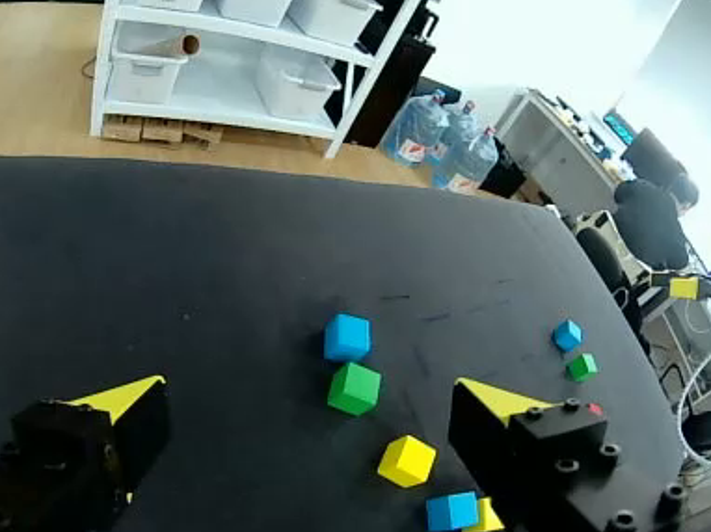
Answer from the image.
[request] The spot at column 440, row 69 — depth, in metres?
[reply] Depth: 2.23 m.
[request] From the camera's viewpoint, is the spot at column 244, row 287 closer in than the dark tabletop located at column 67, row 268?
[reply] no
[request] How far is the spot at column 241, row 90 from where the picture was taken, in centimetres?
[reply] It's 163 cm away.
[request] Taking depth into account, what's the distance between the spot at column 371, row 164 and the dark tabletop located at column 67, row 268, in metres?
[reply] About 1.92 m apart.
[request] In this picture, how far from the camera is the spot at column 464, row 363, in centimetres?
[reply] Around 41 cm.
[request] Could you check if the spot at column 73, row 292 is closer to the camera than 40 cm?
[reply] yes
